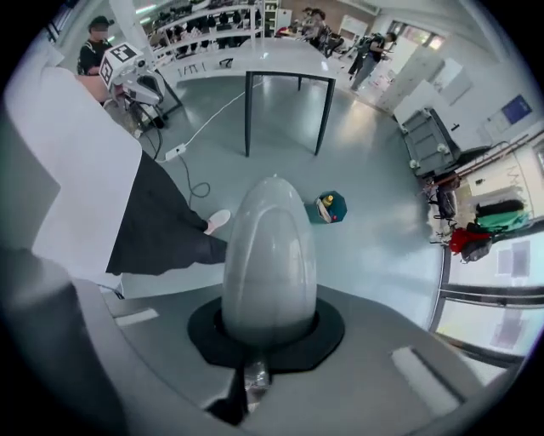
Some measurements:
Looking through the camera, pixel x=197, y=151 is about 117.2cm away.
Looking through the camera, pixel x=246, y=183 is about 111.3cm away.
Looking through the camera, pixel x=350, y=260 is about 100.9cm away.
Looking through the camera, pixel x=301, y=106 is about 136.8cm away.
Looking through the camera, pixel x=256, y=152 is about 118.5cm away.
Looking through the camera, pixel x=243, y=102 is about 134.9cm away.
